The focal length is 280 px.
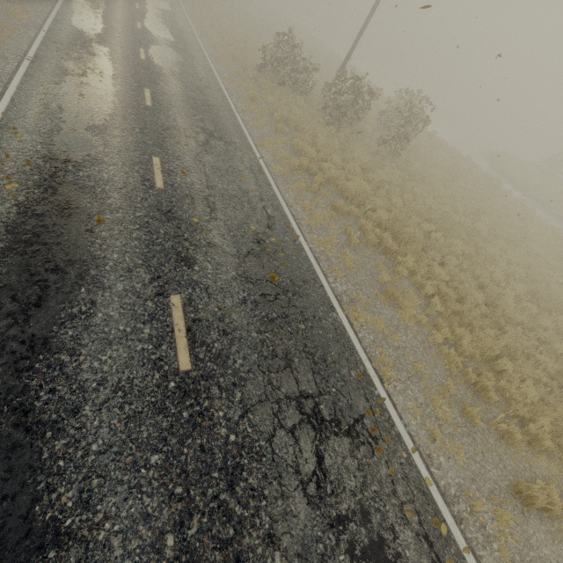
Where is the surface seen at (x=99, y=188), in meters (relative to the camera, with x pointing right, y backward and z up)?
(-4.22, -6.55, 2.16)

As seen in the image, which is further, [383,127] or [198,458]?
[383,127]

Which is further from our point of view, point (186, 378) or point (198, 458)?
point (186, 378)

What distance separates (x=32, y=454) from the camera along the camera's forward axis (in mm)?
3342

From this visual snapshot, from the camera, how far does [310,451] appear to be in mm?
4371

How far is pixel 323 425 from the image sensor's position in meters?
4.73

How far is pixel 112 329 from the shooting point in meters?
4.56

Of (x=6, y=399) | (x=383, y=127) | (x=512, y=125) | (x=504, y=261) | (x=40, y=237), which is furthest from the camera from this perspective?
(x=512, y=125)

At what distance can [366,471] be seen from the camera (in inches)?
177

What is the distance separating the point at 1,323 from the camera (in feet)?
13.6

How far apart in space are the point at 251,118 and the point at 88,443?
1376 cm

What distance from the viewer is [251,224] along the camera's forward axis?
7613 millimetres

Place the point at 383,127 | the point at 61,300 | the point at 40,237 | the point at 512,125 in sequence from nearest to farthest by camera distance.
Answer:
the point at 61,300
the point at 40,237
the point at 383,127
the point at 512,125

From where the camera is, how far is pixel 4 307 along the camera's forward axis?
14.1 ft

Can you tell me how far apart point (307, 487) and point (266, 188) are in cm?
798

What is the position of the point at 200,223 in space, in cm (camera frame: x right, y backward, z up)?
(-199, -690, 141)

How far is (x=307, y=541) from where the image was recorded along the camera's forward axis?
365 centimetres

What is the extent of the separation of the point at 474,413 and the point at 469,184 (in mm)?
15709

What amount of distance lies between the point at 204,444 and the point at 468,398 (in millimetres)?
5980

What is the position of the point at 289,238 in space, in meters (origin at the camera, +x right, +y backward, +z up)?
(0.23, -7.87, 1.19)

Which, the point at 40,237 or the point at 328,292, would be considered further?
the point at 328,292

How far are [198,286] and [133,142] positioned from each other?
5.56m
